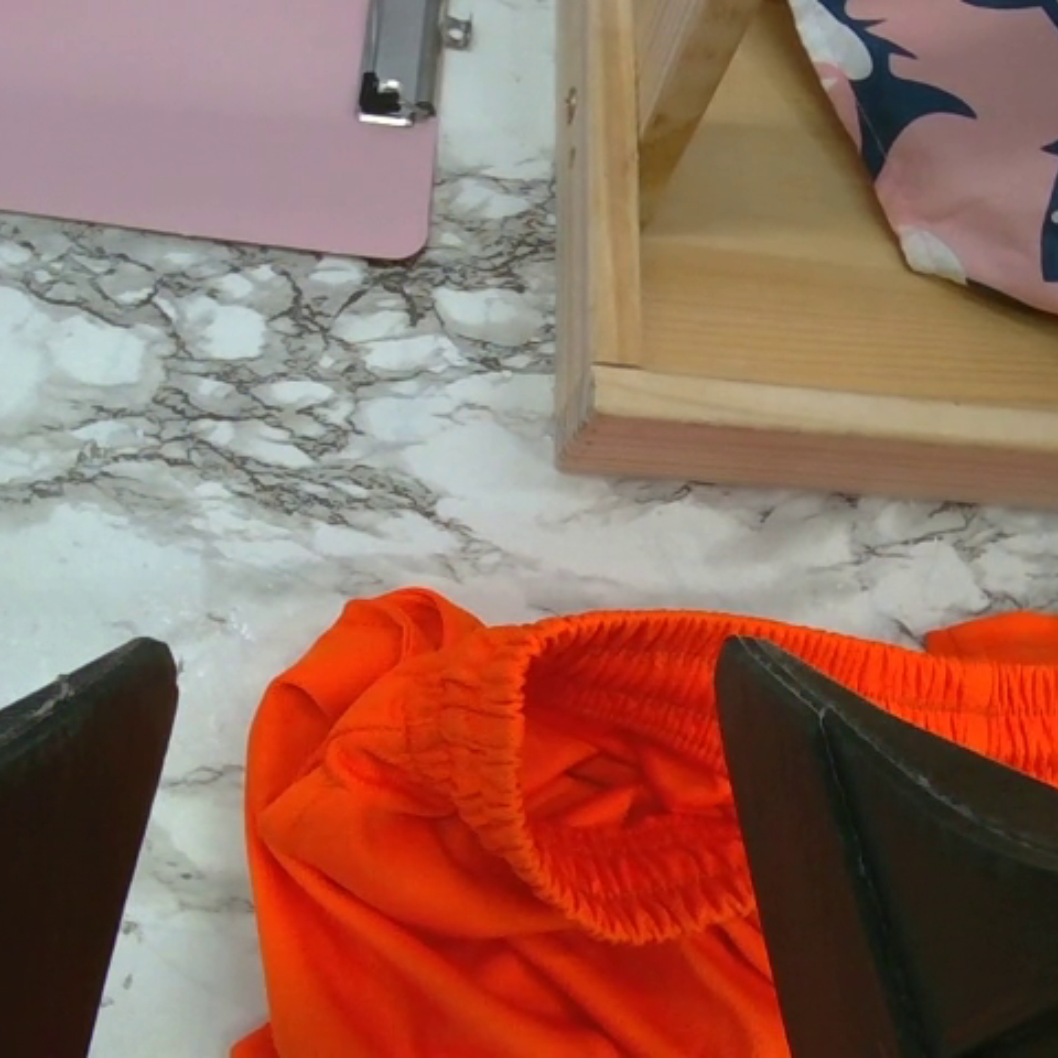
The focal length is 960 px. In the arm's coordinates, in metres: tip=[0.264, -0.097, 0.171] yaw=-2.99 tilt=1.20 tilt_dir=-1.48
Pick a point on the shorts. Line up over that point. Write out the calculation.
Shorts: pixel (611, 814)
Where the gripper would land: (401, 735)
Offset right in the picture: about 0.064 m
Offset up in the picture: about -0.017 m
Picture right, in the arm's axes = (cos(yaw), sin(yaw)) = (cos(-2.99), sin(-2.99)) = (-0.989, -0.151)
Picture up, in the arm's axes = (-sin(yaw), cos(yaw)) = (0.151, -0.989)
Move = offset right * picture right + offset up * picture up = 0.064 * (-0.989, -0.151) + (-0.017) * (0.151, -0.989) = (-0.066, 0.007) m
Goal = tip + move = (0.264, -0.097) + (-0.066, 0.007) = (0.198, -0.090) m
Distance to move = sqrt((-0.066)^2 + 0.007^2) = 0.066 m
Already lined up (within 0.02 m)? 0.066 >= 0.02, so no
